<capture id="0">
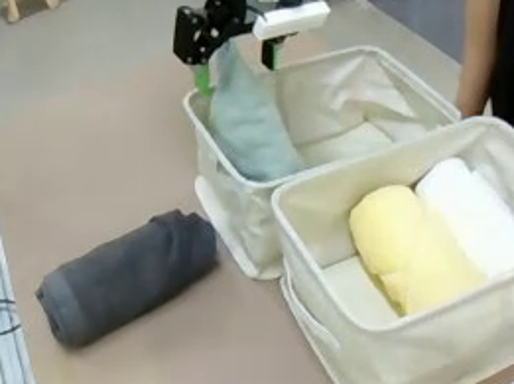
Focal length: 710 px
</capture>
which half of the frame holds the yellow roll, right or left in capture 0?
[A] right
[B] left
A
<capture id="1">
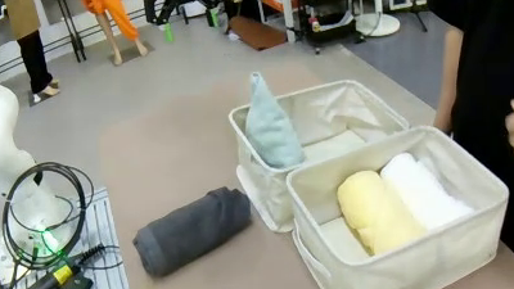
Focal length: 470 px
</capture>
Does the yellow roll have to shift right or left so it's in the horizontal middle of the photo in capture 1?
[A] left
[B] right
A
